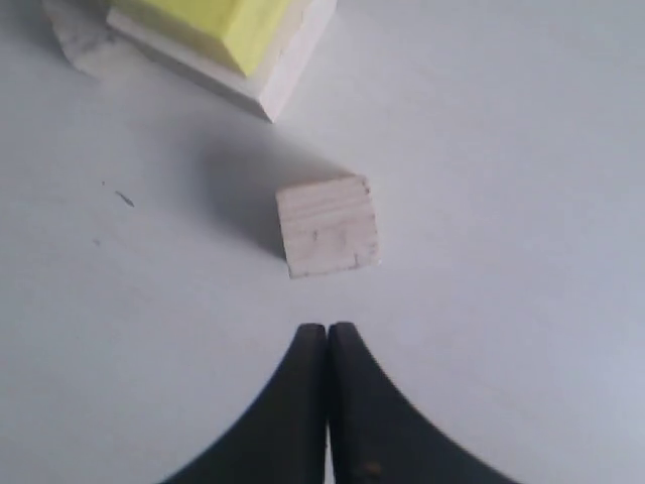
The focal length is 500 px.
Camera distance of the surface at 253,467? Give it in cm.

~6.4 cm.

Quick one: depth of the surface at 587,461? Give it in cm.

~31.6 cm.

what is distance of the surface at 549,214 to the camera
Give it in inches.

~12.3 in.

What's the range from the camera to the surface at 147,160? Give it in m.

~0.312 m.

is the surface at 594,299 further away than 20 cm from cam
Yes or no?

Yes.

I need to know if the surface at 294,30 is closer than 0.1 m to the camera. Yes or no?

No.

